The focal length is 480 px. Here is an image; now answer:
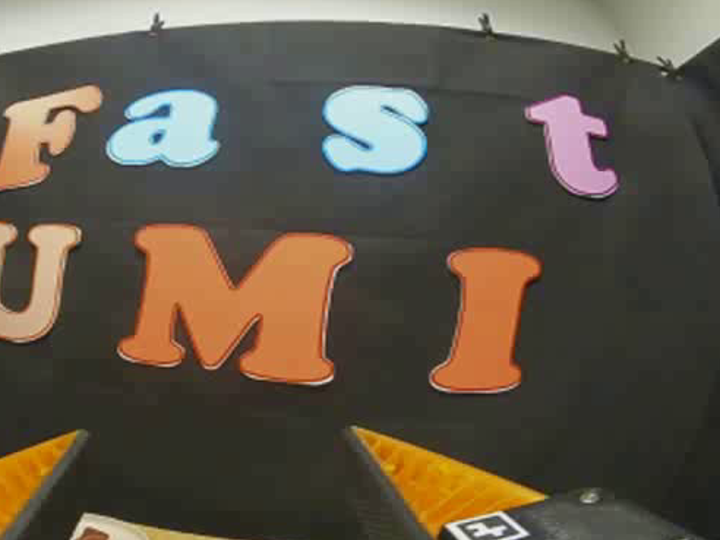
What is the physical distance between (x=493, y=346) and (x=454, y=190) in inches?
11.38

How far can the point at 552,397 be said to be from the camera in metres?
0.74

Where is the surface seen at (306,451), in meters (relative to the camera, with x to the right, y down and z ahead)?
(-0.068, 0.325, 0.703)

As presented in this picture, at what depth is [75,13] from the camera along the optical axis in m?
1.14

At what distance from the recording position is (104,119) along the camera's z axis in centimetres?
78.6

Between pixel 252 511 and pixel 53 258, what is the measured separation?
0.63 m

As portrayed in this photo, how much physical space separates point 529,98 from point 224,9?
93.8 centimetres

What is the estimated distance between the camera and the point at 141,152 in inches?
30.57

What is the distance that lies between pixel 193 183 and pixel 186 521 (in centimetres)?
67.2

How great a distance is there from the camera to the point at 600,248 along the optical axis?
2.571 feet

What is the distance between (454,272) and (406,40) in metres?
0.50

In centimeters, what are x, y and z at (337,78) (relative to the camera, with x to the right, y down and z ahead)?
(-2.0, -39.3, 80.8)

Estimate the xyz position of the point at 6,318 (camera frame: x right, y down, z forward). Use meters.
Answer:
(-0.651, 0.108, 0.717)

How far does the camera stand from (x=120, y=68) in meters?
0.81

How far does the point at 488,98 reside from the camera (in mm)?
811

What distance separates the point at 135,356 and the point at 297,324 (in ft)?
0.92

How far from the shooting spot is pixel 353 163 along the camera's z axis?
2.566ft

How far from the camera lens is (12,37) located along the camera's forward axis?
1101 mm
